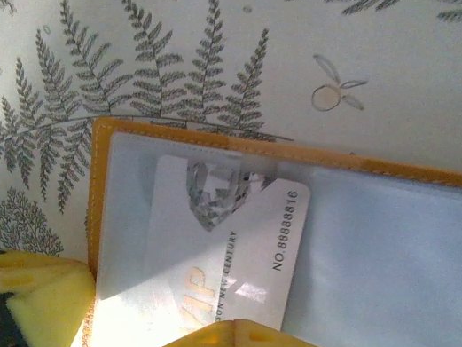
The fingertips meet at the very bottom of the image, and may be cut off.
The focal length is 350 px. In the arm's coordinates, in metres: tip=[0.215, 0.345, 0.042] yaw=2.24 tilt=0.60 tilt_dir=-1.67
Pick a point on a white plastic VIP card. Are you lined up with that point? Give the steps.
White plastic VIP card: at (227, 248)
Where the gripper would land, going straight down: (261, 315)
Error right in the image ~ -0.011 m
Error up in the image ~ 0.021 m
Image right, in the arm's axes = (cos(yaw), sin(yaw)) = (cos(2.24), sin(2.24)) = (-0.620, 0.784)
Image up, in the arm's axes = (-sin(yaw), cos(yaw)) = (-0.784, -0.620)
Move = error right * image right + error up * image up = -0.011 * (-0.620, 0.784) + 0.021 * (-0.784, -0.620) = (-0.010, -0.022) m
Goal = tip + move = (0.215, 0.345) + (-0.010, -0.022) = (0.205, 0.323) m
Distance to move = sqrt((-0.010)**2 + (-0.022)**2) = 0.024 m
Lined up (within 0.02 m)? 0.024 >= 0.02, so no
